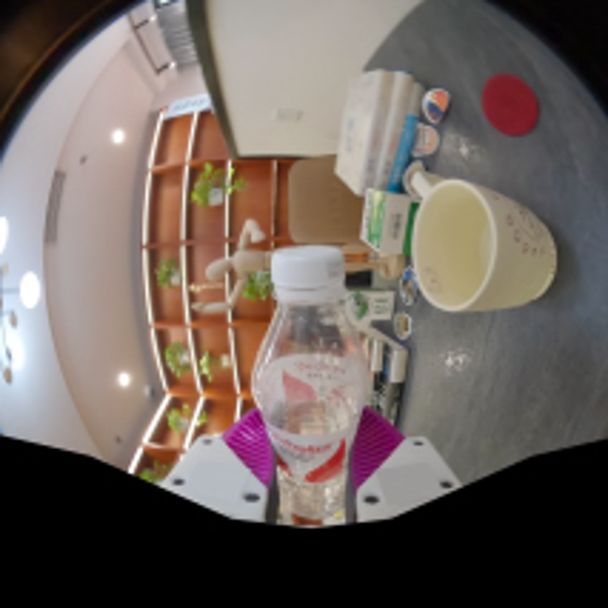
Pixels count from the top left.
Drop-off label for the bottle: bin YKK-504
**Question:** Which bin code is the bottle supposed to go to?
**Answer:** Bin YKK-504

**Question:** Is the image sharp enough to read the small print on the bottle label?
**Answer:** No, the image is soft and low-res, so the small print isn't readable.

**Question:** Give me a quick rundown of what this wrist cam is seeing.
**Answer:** A gripper with purple pads is holding a clear plastic bottle with a white cap, with the view turned on its side. A grey table with a mug, a red disc, some boxes and other small items is on the right. Behind it are lit wooden shelves with green plants, and a ceiling with lights is on the left.

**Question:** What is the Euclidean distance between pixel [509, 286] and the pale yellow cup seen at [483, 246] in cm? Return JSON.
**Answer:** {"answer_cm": 8.6}

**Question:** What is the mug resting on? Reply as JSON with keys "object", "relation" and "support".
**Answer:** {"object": "mug", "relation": "on", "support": "grey table"}

